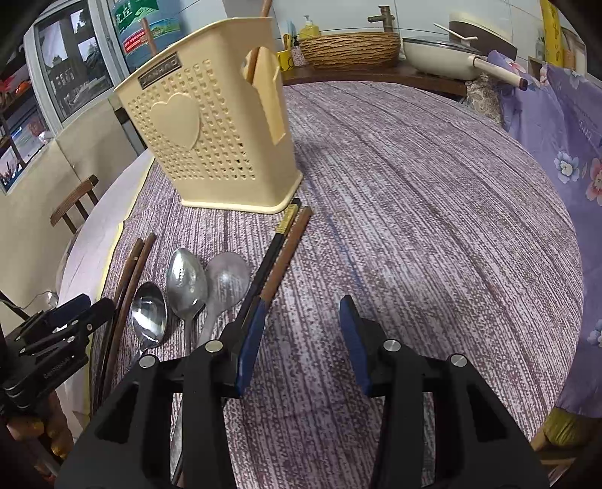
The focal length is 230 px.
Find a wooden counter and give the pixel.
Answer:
(376,79)

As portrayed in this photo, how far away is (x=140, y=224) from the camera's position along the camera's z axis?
23.5 cm

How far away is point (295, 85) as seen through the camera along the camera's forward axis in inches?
20.54

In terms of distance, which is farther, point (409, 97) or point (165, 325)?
point (409, 97)

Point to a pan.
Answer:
(444, 56)

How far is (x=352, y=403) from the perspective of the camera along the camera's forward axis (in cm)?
9.4

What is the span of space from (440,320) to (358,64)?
0.79 m

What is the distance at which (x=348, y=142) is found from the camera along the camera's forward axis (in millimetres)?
251

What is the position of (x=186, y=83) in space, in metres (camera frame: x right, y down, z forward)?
(-0.075, -0.104, 0.111)

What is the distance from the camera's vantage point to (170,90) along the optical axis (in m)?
0.12

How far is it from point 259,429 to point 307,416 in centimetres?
2.7

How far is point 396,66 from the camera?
595 mm

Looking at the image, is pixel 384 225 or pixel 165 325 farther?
pixel 384 225

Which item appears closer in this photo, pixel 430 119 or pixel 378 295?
pixel 378 295

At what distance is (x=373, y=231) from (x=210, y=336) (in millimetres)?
132

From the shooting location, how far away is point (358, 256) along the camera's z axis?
5.93 inches

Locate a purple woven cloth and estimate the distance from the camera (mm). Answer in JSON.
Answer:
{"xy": [433, 211], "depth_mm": 163}

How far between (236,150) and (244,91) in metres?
0.05

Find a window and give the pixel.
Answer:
[57, 64]

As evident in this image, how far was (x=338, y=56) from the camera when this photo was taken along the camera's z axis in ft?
1.84

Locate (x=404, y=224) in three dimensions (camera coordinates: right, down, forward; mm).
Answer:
(76, -14, 160)

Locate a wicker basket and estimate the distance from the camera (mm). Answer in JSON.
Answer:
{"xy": [350, 49], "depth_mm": 524}
